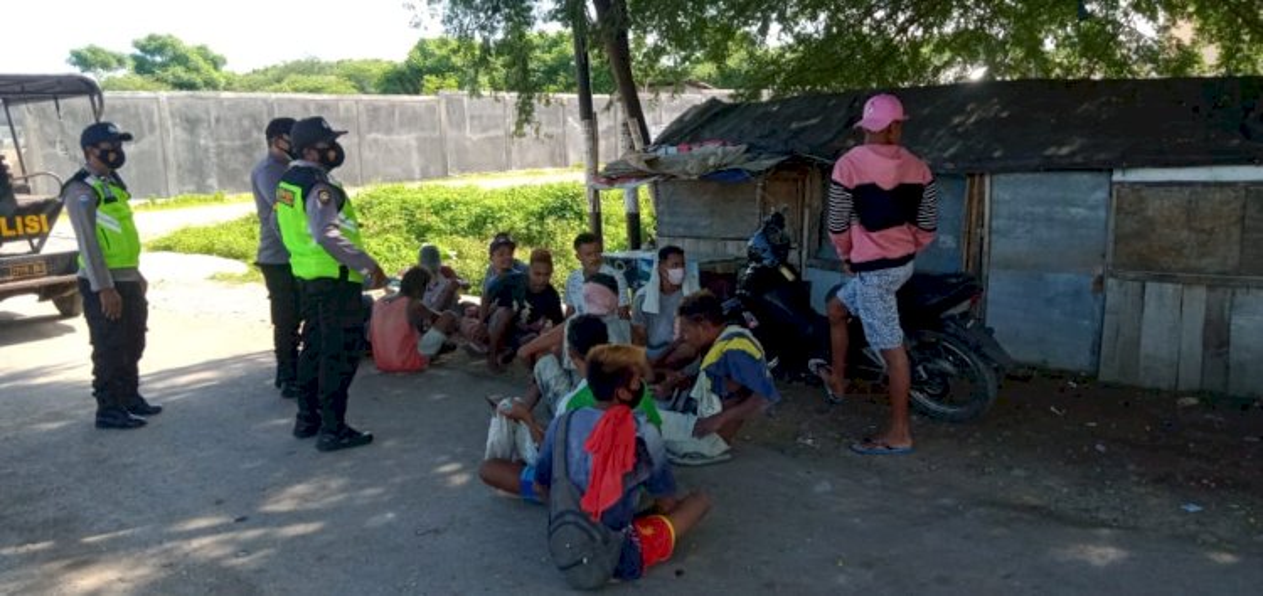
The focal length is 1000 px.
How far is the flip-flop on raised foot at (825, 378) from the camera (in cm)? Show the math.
Opposite edges: (813, 358), (841, 402)
Real size ≈ 33.3 cm
Size in the image = √((841 - 813)² + (402 - 358)²) = 52 px
Distance from the camera = focal length · real size / size in the image = 1000 · 33.3 / 52 = 640.4 cm
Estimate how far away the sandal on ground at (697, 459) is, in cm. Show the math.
Opposite edges: (669, 459), (731, 459)
Real size ≈ 33.2 cm
Size in the image = 731 - 669 = 62 px
Distance from the camera = focal length · real size / size in the image = 1000 · 33.2 / 62 = 535.5 cm
